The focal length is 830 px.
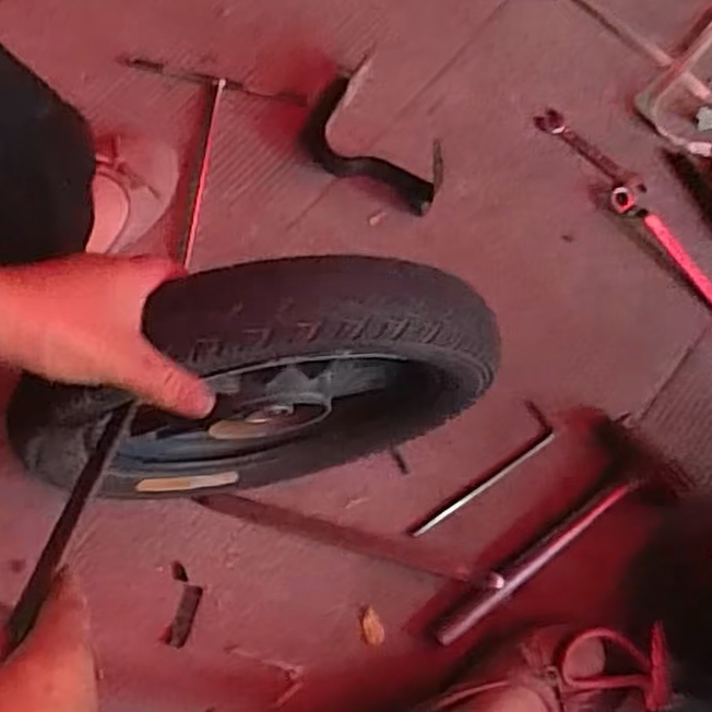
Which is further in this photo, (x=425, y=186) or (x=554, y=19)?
(x=554, y=19)

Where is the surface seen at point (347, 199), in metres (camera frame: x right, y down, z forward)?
(-0.009, -0.162, 0.874)

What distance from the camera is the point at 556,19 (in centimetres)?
96.4

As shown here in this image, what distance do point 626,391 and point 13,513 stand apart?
0.603 meters

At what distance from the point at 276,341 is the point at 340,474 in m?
0.353

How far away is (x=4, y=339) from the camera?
1.292ft

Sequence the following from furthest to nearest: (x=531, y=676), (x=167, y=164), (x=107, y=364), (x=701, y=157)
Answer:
(x=701, y=157), (x=167, y=164), (x=531, y=676), (x=107, y=364)

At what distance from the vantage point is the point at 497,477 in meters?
0.807

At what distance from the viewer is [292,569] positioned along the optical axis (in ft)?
2.491

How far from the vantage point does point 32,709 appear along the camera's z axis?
0.292 meters

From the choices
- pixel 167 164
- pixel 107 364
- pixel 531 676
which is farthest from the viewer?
pixel 167 164

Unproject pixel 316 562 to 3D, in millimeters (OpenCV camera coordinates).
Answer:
(-37, 192, 763)

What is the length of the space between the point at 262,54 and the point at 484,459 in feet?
1.575

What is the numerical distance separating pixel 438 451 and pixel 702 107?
1.638 ft

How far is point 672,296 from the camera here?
893 millimetres

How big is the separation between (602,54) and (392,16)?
0.791 feet

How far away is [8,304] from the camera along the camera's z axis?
392 mm

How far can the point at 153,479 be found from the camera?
69.0 cm

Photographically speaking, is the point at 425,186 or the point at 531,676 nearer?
the point at 531,676

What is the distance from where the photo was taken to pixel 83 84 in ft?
2.809

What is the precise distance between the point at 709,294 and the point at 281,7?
54.9 centimetres

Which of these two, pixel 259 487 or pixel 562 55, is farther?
pixel 562 55

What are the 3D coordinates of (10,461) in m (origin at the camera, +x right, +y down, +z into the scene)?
(-0.321, 0.098, 0.765)
